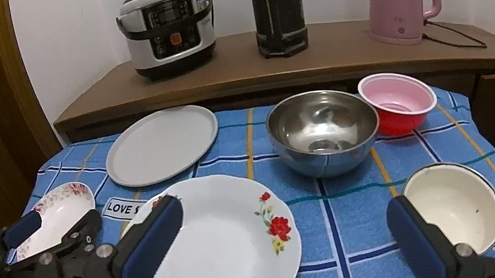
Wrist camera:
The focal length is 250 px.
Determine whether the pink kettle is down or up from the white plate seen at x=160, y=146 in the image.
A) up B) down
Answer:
A) up
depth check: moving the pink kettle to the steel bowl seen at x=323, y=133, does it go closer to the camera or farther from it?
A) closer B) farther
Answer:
A) closer
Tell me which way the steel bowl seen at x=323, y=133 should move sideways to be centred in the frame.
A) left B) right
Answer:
A) left
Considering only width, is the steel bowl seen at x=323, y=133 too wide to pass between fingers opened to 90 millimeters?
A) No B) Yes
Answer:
B) Yes
